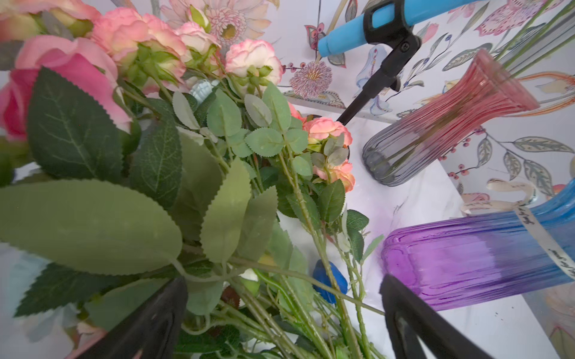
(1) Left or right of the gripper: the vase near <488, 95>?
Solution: right
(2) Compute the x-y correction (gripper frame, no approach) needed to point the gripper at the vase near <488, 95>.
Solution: right by 254 mm and up by 58 mm
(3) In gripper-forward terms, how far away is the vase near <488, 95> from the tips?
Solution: 203 mm
